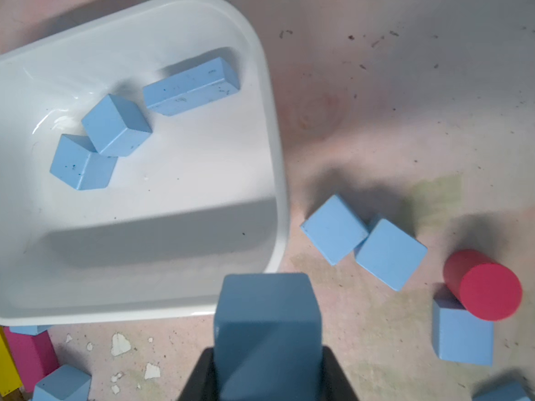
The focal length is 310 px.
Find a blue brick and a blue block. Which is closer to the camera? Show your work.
Blue brick: at (334, 228), depth ~ 18.4 cm
Blue block: at (267, 319), depth ~ 8.2 cm
Compare the depths: 8.2 < 18.4
Closer: blue block
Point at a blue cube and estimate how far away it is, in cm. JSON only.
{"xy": [78, 167], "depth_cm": 22.8}
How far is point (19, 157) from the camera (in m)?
0.267
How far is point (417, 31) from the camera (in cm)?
19.6
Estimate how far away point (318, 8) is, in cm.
21.1
